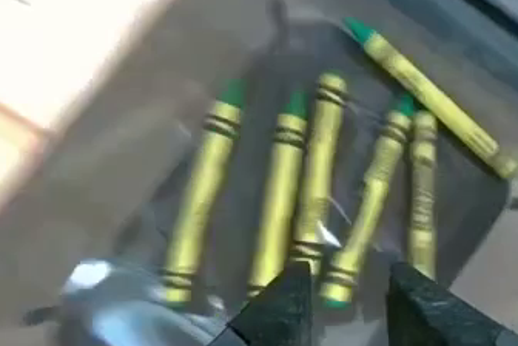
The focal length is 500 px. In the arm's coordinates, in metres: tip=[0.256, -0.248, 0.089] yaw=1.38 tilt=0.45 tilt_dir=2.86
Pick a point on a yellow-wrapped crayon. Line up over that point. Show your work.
Yellow-wrapped crayon: at (343, 269)
Where the gripper would land: (330, 275)
Error right in the picture ≈ 0.005 m
Error up in the picture ≈ 0.003 m
Picture right, in the arm's axes = (cos(yaw), sin(yaw)) = (cos(1.38), sin(1.38)) = (0.190, 0.982)
Picture up, in the arm's axes = (-sin(yaw), cos(yaw)) = (-0.982, 0.190)
Move = error right × picture right + error up × picture up = 0.005 × (0.190, 0.982) + 0.003 × (-0.982, 0.190) = (-0.002, 0.005) m
New position = tip + move = (0.256, -0.248) + (-0.002, 0.005) = (0.254, -0.243) m
Length of the move = √((-0.002)² + 0.005²) = 0.005 m
Lined up before the move (within 0.02 m)? 0.005 < 0.02, so yes
